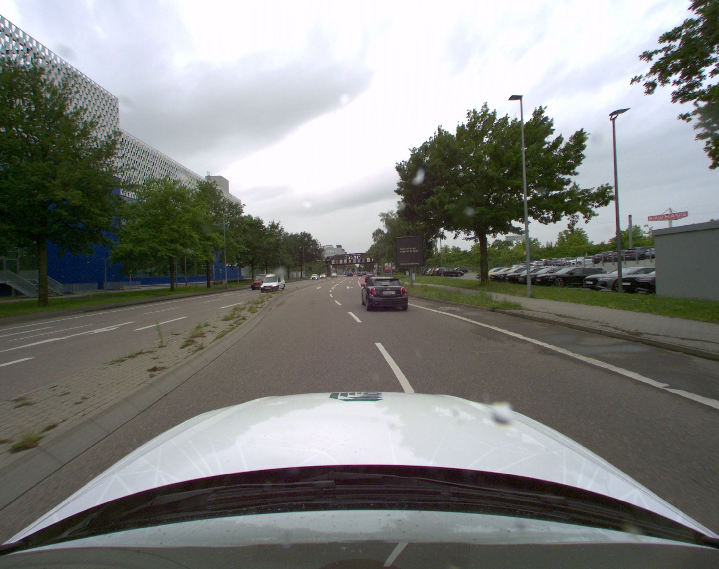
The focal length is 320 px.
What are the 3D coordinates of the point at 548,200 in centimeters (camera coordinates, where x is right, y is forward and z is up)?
(1233, 2099, 546)

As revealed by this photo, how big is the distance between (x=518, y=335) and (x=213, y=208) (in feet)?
148

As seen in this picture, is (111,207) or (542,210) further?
(111,207)

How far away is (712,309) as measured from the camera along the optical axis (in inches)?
363

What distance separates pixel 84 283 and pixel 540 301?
5226cm

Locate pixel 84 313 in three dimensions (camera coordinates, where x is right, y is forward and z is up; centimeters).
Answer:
(-1600, 1820, -167)

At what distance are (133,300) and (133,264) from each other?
644 inches

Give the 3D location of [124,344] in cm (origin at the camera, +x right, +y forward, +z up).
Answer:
(-574, 769, -144)

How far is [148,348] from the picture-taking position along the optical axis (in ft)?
20.3

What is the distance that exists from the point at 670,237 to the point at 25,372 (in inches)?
776

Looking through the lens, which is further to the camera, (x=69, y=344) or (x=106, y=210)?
(x=106, y=210)

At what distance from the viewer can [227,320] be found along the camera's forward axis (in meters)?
9.72

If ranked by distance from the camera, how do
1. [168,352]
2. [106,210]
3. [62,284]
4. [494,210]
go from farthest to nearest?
[62,284] > [106,210] > [494,210] > [168,352]

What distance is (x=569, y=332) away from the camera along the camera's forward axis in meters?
8.08

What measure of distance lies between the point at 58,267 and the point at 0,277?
7430 millimetres

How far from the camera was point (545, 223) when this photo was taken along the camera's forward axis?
21970mm

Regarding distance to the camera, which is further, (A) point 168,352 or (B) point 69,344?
(B) point 69,344

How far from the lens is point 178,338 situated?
23.0 ft

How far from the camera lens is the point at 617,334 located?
7504 mm

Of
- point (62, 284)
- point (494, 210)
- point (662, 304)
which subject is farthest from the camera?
point (62, 284)

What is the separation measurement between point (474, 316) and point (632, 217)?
52753 mm

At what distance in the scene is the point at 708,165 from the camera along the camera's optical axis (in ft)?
23.3

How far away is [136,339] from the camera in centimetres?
830
